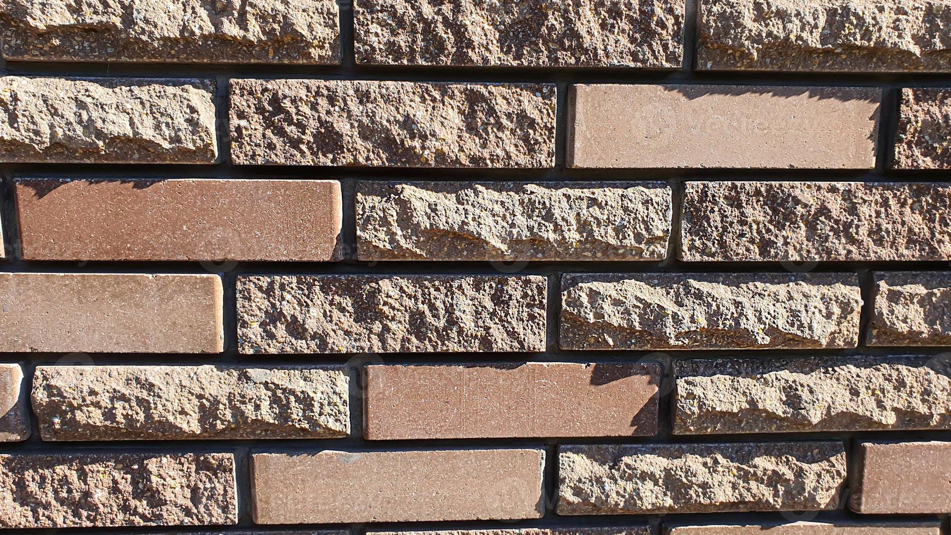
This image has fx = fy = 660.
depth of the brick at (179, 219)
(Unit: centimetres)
Looks like 50.5 centimetres.
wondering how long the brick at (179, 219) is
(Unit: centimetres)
I make the brick at (179, 219) about 24.8 centimetres.
